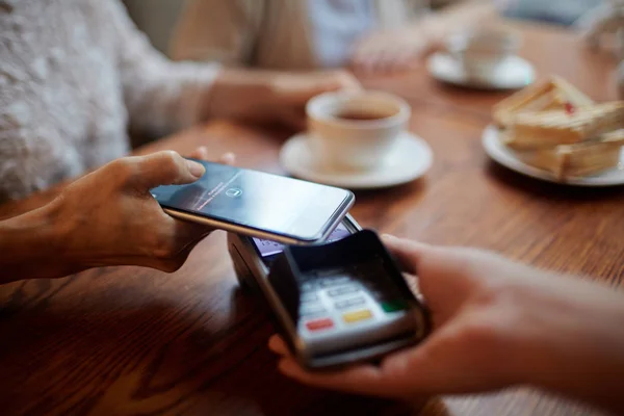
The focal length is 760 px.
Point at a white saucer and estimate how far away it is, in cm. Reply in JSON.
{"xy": [380, 177], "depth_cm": 69.7}
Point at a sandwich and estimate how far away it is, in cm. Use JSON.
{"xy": [540, 100], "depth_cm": 75.4}
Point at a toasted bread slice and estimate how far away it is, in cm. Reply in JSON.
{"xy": [577, 156], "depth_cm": 67.1}
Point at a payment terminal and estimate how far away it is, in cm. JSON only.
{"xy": [332, 296], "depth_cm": 48.9}
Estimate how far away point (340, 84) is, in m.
0.827
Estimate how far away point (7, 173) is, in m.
0.693
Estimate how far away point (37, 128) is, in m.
0.712
